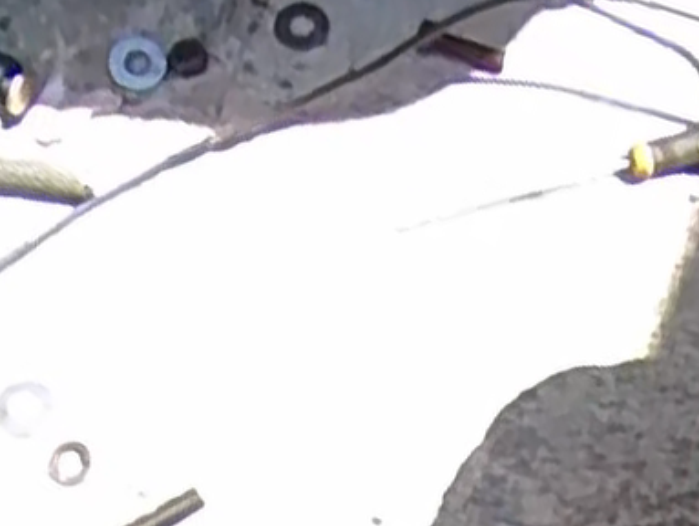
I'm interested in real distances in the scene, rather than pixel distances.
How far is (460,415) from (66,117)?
9.77 inches

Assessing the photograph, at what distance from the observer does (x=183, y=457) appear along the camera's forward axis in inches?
21.71

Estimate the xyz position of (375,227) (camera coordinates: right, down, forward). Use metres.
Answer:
(0.012, -0.017, 0.595)

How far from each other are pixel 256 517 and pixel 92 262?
14.8cm

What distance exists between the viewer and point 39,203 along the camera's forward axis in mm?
608

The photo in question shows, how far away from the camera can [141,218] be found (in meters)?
0.609

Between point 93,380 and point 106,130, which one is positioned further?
point 106,130

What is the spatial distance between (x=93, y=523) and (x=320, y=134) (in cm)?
21.5

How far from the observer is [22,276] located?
597 mm

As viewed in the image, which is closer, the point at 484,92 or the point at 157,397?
the point at 157,397

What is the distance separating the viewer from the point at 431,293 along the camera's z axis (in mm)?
586

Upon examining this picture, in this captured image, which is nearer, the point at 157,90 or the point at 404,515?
the point at 404,515

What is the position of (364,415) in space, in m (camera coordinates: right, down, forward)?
(0.007, 0.068, 0.560)

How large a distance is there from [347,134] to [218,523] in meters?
0.201

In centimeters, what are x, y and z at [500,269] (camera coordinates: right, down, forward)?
(7.2, 0.3, 59.3)

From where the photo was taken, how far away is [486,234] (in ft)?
1.963

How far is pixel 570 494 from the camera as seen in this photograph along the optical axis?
0.541m

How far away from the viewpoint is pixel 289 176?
0.612 m

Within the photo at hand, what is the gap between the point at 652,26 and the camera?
0.646 metres

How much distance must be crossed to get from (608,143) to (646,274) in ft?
0.234
